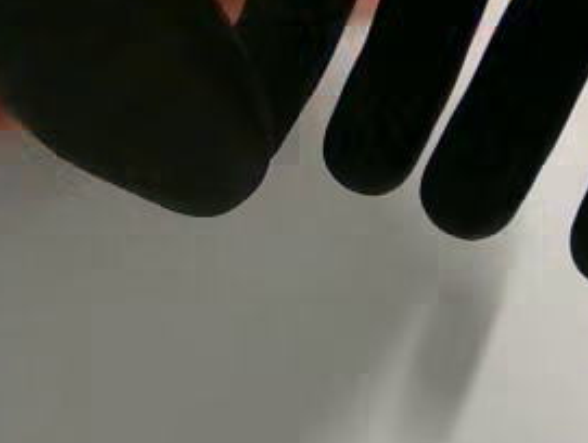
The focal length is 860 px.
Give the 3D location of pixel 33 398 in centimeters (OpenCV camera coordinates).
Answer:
(-4.6, 3.2, 15.5)

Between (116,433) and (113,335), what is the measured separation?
0.018 m

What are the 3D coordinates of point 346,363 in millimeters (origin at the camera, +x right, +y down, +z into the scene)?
(11, 30, 180)

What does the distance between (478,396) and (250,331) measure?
0.056 m

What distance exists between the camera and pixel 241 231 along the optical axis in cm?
18.1

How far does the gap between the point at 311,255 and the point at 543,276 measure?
0.207ft

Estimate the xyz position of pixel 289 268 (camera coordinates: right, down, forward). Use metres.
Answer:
(-0.001, 0.010, 0.182)

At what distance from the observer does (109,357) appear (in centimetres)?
16.3

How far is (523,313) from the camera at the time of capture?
202 millimetres

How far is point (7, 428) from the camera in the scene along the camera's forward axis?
0.498 feet

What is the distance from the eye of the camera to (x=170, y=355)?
16.7cm

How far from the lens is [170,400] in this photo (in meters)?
0.164

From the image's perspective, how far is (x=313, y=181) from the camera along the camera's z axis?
0.630 feet

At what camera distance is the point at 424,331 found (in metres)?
0.189

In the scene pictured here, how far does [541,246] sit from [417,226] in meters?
0.037

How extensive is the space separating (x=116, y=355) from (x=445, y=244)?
0.081 meters

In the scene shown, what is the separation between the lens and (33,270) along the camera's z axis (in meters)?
0.162
